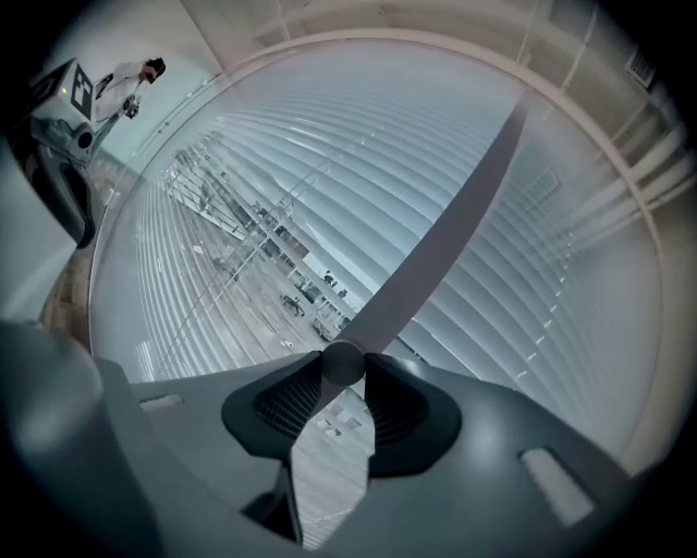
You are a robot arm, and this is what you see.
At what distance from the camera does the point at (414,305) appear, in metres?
0.115 m.
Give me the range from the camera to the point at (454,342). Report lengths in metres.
0.125 m.
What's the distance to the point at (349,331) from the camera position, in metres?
0.117 m.
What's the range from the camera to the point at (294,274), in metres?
0.171 m.
